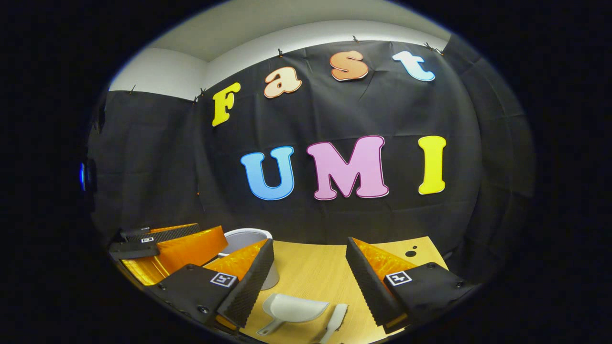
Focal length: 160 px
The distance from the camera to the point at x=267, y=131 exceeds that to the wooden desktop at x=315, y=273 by 181 millimetres.
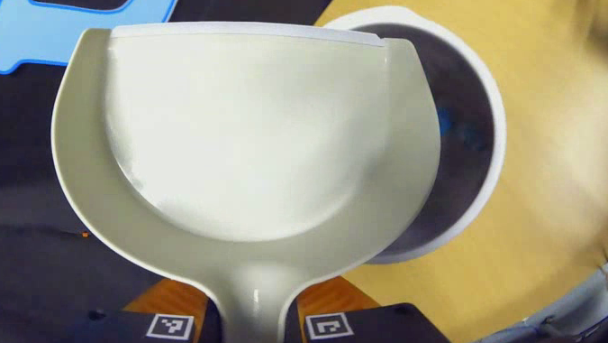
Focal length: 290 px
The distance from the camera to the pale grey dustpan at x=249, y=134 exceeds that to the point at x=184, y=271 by 40 millimetres.
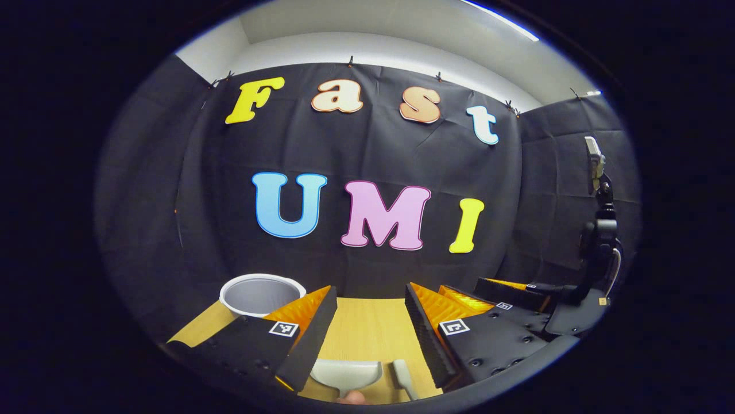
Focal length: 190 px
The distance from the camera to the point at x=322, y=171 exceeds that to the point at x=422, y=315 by 359 millimetres.
